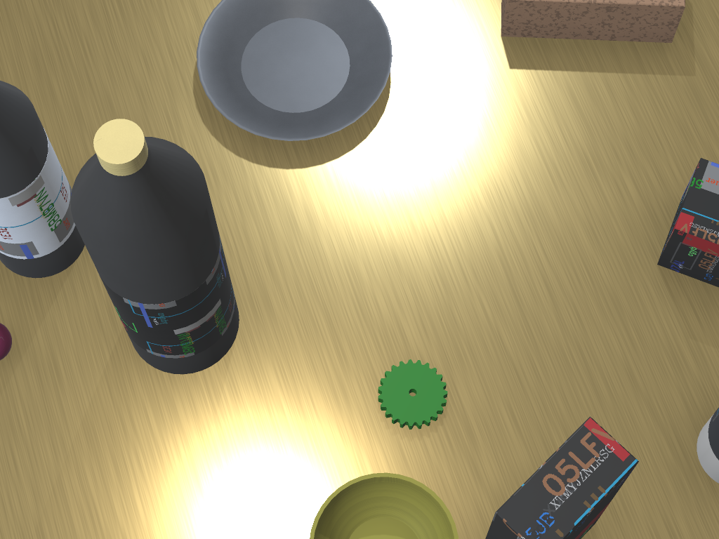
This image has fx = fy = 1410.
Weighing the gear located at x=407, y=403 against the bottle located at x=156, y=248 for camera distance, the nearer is the bottle.
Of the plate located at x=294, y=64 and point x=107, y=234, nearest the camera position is point x=107, y=234.
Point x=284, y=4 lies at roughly 1.219 metres from the camera.
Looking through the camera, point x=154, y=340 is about 1.034 metres away.
